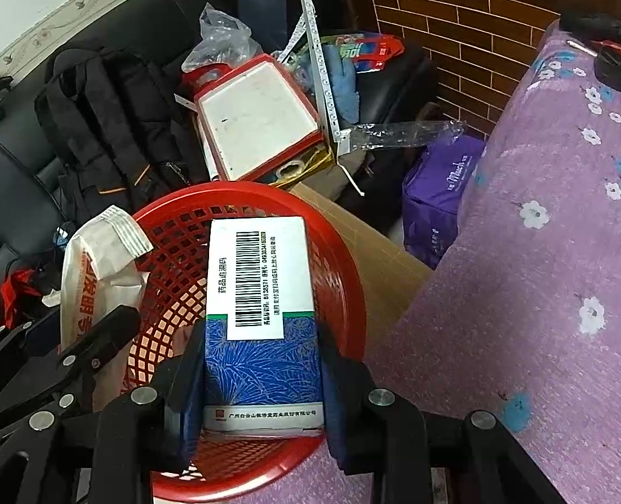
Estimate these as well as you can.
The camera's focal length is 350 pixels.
Operator: Between the basket located at (x=338, y=269) and the bag located at (x=102, y=275), how far is it? Use centimeters.
Robot: 12.4 cm.
Operator: whether the surface at (x=497, y=76) is farther from the viewer than the basket located at (x=338, y=269)
Answer yes or no.
Robot: Yes.
Operator: Is it the case that the bag located at (x=102, y=275) is closer to the camera than the blue-and-white medicine box located at (x=260, y=303)? Answer yes or no.
Robot: No.
